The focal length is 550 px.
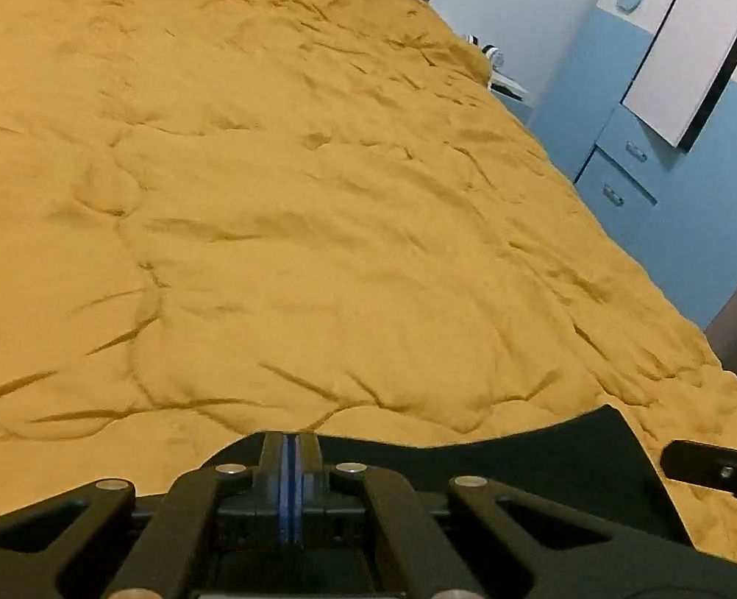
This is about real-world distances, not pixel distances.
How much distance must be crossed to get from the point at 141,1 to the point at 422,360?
0.820 metres

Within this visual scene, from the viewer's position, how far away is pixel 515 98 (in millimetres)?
1598

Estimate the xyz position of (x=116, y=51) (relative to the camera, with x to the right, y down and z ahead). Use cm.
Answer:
(-28.2, -29.1, 54.0)

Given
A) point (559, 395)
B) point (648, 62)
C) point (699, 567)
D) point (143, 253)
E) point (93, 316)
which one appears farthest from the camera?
point (648, 62)

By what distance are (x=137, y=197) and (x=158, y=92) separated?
20.7cm

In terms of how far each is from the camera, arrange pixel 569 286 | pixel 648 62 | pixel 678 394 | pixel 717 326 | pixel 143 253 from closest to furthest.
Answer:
1. pixel 143 253
2. pixel 678 394
3. pixel 569 286
4. pixel 717 326
5. pixel 648 62

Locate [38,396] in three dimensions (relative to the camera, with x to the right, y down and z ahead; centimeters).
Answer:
(-14.1, 4.2, 20.3)

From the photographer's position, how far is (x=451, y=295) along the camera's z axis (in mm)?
384

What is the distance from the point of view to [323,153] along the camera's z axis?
1.605 feet

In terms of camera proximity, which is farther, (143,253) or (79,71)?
(79,71)

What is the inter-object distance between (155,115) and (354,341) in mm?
288

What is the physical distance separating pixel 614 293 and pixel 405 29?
0.905 metres

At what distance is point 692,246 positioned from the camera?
1.378 m

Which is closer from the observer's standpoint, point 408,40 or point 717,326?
point 408,40

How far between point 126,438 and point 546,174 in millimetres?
762

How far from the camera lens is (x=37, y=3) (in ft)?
2.023

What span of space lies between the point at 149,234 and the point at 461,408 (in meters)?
0.211

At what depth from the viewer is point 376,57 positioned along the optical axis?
931mm

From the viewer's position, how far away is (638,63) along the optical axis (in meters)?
1.588

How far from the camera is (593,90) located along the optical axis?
178.5 cm

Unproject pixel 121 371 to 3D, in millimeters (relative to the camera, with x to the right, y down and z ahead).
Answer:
(-113, 33, 233)

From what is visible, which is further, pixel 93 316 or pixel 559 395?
pixel 559 395

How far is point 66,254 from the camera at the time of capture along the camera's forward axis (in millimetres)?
272
